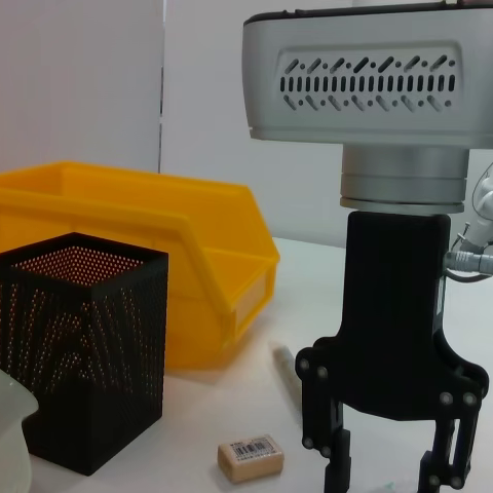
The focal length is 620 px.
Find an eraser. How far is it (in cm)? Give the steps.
Position in the image: (251, 458)
Edges: (219, 466), (282, 452)
Apparent size = √((282 - 219)² + (466 - 452)²) = 65 px
Actual size ≈ 3.6 cm
Distance from the camera = focal length · actual size / apparent size = 620 · 3.6 / 65 = 34.3 cm
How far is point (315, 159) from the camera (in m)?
0.828
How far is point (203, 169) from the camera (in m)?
0.868
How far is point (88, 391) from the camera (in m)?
0.324
